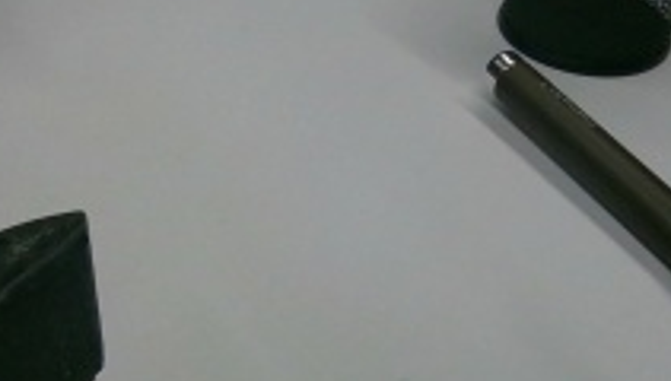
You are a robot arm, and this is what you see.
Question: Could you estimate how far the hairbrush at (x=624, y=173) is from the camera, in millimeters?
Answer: 231 mm

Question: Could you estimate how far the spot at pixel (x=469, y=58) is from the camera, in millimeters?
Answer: 312 mm

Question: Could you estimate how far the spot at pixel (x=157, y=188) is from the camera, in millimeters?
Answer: 248 mm

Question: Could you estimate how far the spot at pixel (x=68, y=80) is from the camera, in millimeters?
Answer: 298 mm

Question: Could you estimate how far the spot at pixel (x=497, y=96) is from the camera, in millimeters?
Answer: 274 mm

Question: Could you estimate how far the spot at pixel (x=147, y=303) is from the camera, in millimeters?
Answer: 211 mm

